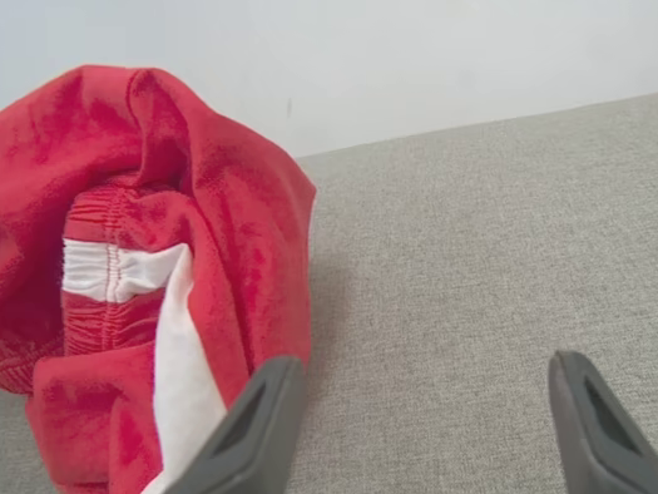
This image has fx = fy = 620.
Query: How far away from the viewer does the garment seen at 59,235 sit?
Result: 8.9 inches
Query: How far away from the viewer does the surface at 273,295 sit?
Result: 8.1 inches
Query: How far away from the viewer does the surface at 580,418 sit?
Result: 3.3 inches
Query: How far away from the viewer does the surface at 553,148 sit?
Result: 15.1 inches
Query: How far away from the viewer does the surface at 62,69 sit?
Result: 27.1 inches
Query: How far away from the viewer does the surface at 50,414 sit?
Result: 8.3 inches
